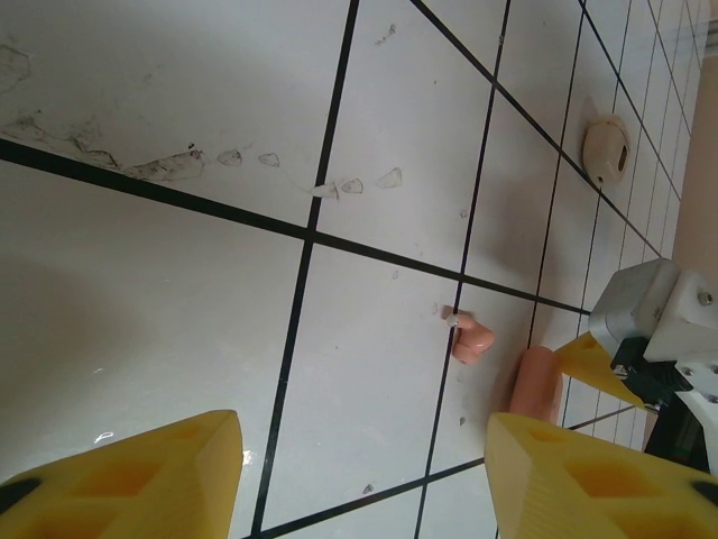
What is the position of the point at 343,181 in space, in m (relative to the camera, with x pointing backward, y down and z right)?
(-0.155, -0.032, -0.005)

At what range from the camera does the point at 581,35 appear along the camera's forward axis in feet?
0.989

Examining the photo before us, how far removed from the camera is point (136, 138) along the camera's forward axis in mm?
104

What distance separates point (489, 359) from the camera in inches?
9.91

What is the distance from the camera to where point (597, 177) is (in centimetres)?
33.0

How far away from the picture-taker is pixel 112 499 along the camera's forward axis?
0.198ft

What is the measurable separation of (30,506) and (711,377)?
0.199 m

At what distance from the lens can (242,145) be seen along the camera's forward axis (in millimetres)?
125

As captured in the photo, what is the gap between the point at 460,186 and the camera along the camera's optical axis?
0.209m

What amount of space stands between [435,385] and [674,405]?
10.6 centimetres

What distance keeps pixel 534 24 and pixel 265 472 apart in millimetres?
264

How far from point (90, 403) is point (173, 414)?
0.071 ft

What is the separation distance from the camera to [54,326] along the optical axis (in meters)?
0.096

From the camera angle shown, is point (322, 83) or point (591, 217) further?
point (591, 217)

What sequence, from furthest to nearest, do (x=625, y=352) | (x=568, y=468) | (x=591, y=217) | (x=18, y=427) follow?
1. (x=591, y=217)
2. (x=625, y=352)
3. (x=18, y=427)
4. (x=568, y=468)

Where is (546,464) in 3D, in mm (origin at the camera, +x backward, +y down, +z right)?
(-71, 31, 31)

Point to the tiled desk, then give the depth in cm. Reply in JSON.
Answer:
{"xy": [168, 282], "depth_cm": 11.4}

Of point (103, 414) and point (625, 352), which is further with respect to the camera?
point (625, 352)
